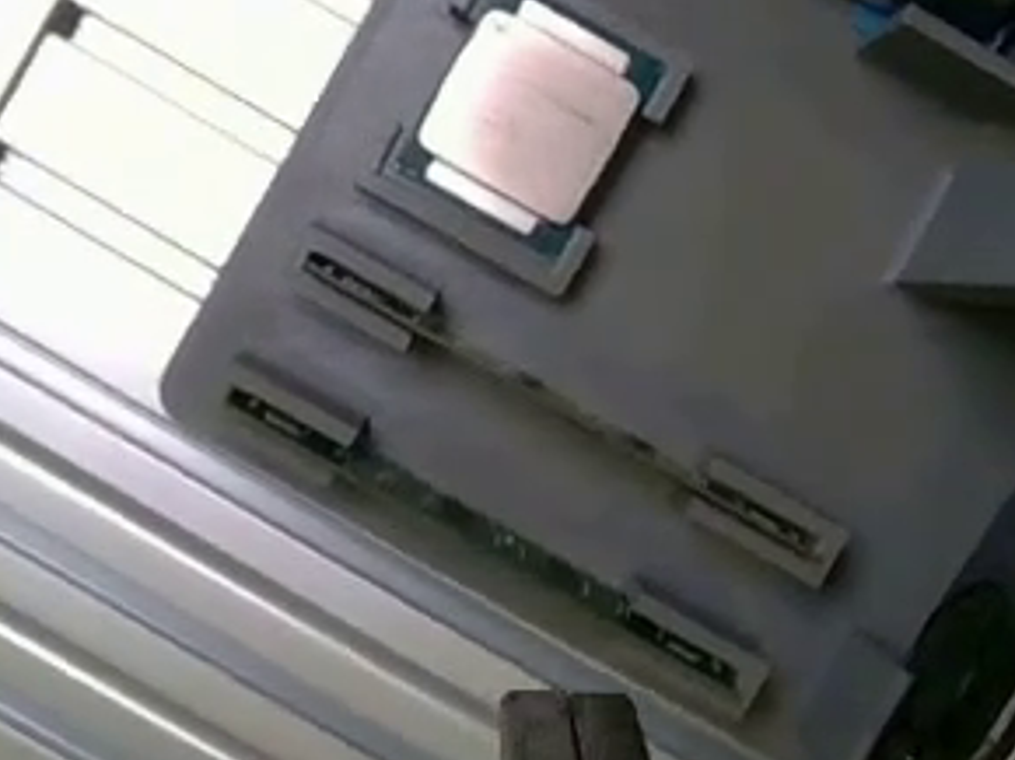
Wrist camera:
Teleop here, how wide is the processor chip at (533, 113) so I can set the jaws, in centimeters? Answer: 4.2 cm
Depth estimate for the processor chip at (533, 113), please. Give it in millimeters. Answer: 320 mm
